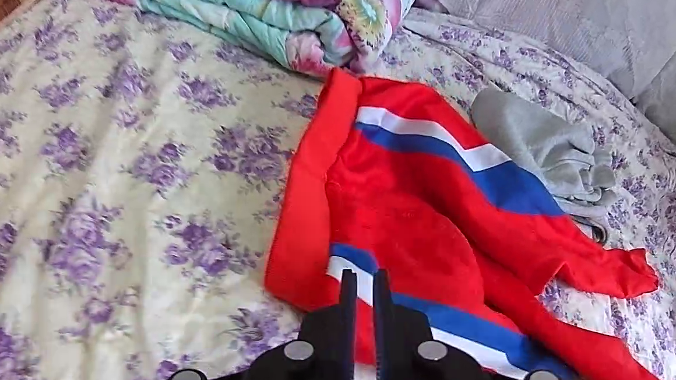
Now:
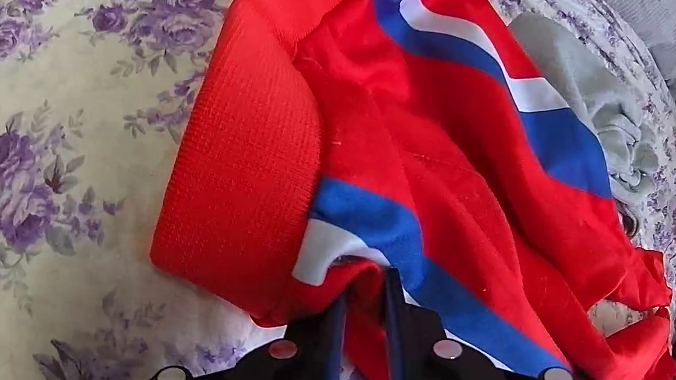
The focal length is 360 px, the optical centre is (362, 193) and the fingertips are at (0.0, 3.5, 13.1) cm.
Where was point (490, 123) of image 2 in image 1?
[445, 187]
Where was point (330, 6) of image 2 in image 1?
[339, 147]
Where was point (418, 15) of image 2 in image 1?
[396, 124]
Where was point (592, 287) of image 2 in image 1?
[535, 279]
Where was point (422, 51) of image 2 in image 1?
[400, 149]
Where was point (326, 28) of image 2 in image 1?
[339, 158]
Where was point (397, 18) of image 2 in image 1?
[381, 133]
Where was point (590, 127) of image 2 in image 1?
[532, 169]
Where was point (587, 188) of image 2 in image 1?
[540, 213]
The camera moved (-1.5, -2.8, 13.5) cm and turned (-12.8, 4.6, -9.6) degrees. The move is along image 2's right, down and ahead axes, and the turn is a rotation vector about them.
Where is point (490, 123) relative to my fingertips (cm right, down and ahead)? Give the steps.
Same point in image 1: (445, 187)
Lens distortion: too large to triangulate
Depth ≈ 19.0 cm
Right of the camera ≈ 7.2 cm
Down from the camera ≈ -3.9 cm
From the fingertips = (right, down, depth) - fingertips = (7.2, -3.9, 19.0) - (0.0, 3.5, 13.1) = (7.2, -7.4, 5.9) cm
Between the fingers? no
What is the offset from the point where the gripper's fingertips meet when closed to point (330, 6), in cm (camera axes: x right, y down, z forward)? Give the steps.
Same point in image 1: (339, 147)
Lens distortion: too large to triangulate
Depth ≈ 15.6 cm
Right of the camera ≈ -1.6 cm
Down from the camera ≈ -9.0 cm
From the fingertips = (right, down, depth) - fingertips = (-1.6, -9.0, 15.6) - (0.0, 3.5, 13.1) = (-1.6, -12.5, 2.5) cm
Between the fingers? no
